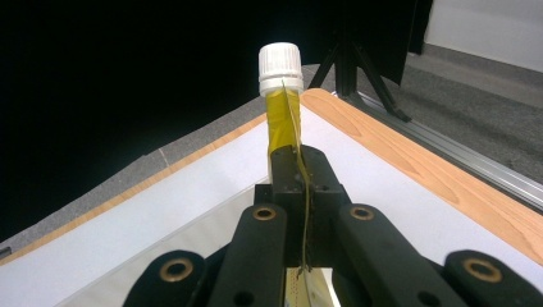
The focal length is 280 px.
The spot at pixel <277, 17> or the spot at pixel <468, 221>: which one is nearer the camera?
the spot at pixel <468, 221>
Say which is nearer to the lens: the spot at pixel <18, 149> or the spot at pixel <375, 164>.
the spot at pixel <375, 164>
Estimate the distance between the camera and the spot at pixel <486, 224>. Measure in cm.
27.3 centimeters
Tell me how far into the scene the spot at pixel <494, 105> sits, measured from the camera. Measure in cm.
123.3 centimeters
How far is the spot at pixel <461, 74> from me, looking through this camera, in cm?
142.1 centimeters
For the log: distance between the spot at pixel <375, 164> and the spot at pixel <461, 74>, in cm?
144.9 centimeters
